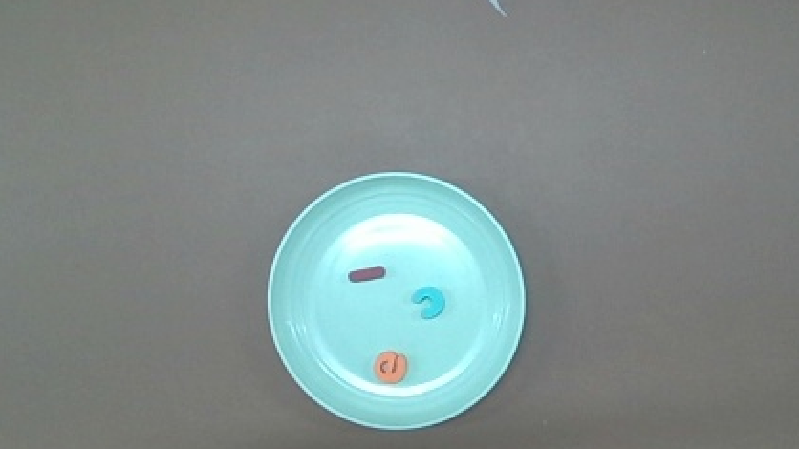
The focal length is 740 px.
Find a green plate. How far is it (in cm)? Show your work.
Pixel: (302, 350)
Edge pixels: (268, 301), (526, 301)
Span in the image = 526 - 268 = 258 px
Physical span ≈ 19.9 cm
Depth = focal length · physical span / span in the image = 740 · 19.9 / 258 = 57.1 cm
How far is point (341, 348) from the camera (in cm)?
59.1
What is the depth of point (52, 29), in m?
0.59
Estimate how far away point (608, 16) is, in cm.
58.1
